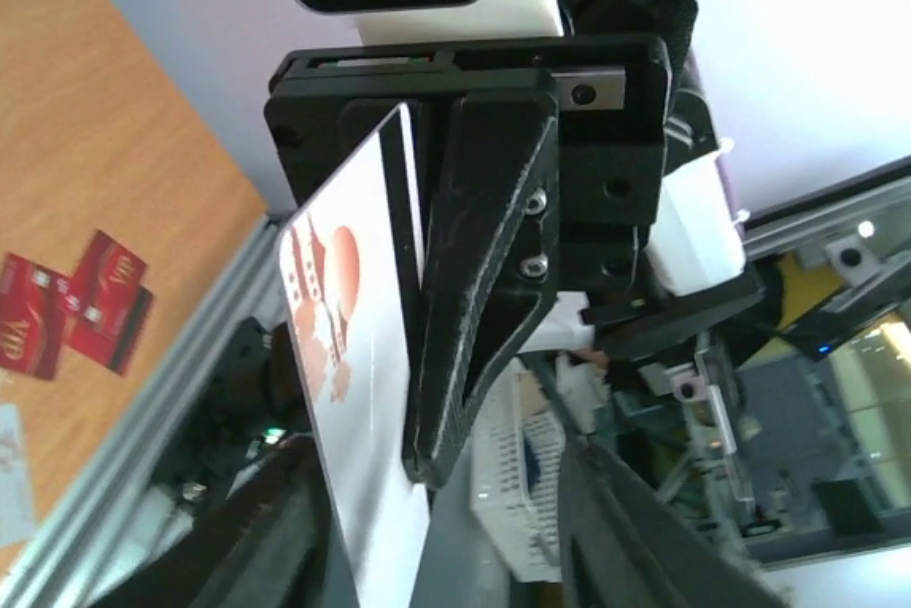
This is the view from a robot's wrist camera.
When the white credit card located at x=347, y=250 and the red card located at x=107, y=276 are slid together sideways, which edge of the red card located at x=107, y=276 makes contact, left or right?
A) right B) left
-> A
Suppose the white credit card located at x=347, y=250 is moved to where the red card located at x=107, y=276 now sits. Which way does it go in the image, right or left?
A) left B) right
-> A
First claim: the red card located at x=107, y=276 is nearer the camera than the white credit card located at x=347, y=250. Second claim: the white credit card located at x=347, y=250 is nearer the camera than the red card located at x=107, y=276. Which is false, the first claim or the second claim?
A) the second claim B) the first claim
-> B
